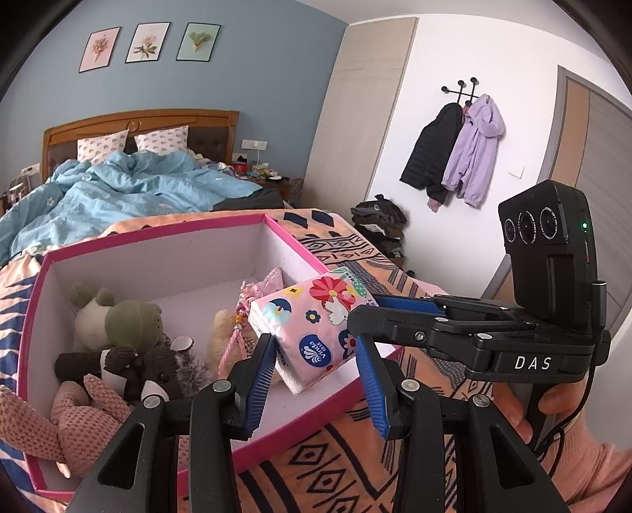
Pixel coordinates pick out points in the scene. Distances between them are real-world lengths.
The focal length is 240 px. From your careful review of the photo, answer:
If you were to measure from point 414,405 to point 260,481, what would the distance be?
0.174m

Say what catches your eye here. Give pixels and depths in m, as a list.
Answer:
- pink pouch (273,278): 0.262 m
- pink box (158,233): 0.225 m
- floral tissue pack (316,328): 0.126 m
- patterned blanket (344,466): 0.177 m

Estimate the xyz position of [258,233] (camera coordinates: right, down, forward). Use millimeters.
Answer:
(-79, -60, 314)

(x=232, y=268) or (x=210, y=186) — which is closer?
(x=232, y=268)

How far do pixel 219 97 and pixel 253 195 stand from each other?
1466 mm

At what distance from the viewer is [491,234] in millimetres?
1150

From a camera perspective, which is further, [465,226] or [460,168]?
[465,226]

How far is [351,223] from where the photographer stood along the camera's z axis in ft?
6.617

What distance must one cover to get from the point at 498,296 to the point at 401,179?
40.07 inches

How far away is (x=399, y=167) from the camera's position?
61.79 inches

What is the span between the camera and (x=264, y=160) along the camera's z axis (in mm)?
2055

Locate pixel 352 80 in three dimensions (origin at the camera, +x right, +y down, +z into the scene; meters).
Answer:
(0.302, -1.762, 1.621)

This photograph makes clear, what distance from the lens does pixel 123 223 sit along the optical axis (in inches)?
14.18

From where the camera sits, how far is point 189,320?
26.3 cm

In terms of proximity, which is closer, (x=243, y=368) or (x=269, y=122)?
(x=243, y=368)

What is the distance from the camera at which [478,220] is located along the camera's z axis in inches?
47.37

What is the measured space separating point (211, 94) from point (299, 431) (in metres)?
2.206

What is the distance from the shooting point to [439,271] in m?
1.490
